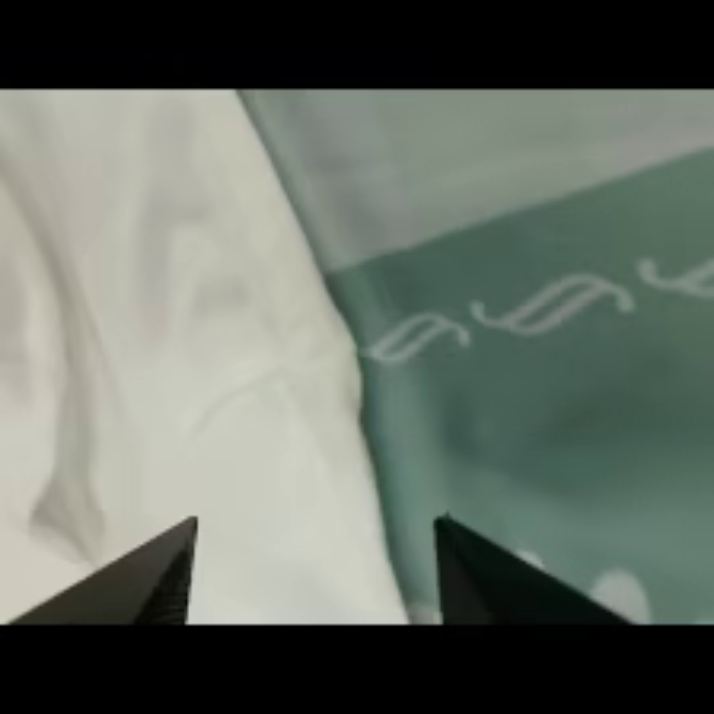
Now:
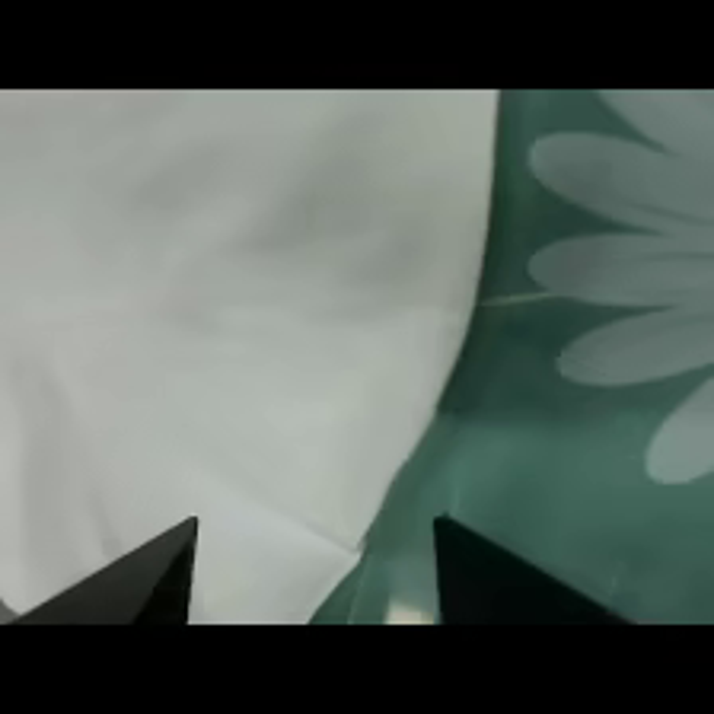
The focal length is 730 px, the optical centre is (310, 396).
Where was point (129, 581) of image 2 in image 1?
on the gripper
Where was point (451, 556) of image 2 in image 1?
on the gripper
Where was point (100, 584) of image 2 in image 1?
on the gripper
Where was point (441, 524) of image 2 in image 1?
on the gripper
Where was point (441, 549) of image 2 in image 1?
on the gripper
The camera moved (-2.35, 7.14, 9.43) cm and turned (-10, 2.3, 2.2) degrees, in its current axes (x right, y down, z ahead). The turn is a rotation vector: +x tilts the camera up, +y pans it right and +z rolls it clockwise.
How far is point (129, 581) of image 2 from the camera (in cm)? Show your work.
Match in image 1: it moves with the camera, so can't triangulate
Depth by eye ≈ 14.9 cm
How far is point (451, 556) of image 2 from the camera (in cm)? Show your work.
Match in image 1: it moves with the camera, so can't triangulate
Depth by eye ≈ 17.8 cm
